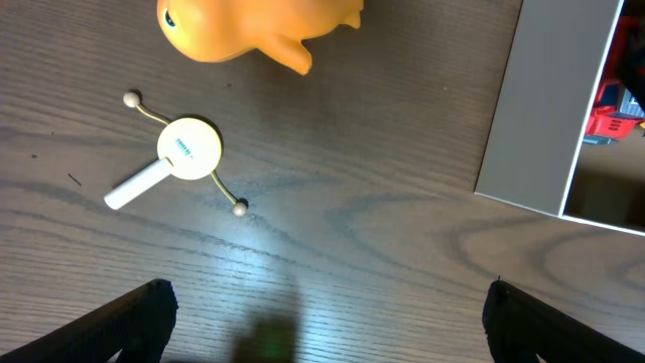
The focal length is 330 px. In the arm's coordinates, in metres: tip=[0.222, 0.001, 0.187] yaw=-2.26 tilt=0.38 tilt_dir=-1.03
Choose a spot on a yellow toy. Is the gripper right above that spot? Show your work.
Yellow toy: pixel (214, 28)
Where the gripper would land: (294, 197)
Gap right in the picture ~ -0.054 m
Gap up in the picture ~ 0.119 m
Picture right, in the arm's axes = (cos(yaw), sin(yaw)) = (cos(-2.26), sin(-2.26)) = (-0.636, -0.772)
Picture up, in the arm's axes = (-sin(yaw), cos(yaw)) = (0.772, -0.636)
Move = gap right * picture right + gap up * picture up = -0.054 * (-0.636, -0.772) + 0.119 * (0.772, -0.636) = (0.126, -0.034) m
New position = tip + move = (0.222, 0.001) + (0.126, -0.034) = (0.348, -0.033) m
Length of the move = sqrt(0.126**2 + (-0.034)**2) = 0.131 m
Lined up (within 0.02 m)? 0.131 >= 0.02, so no
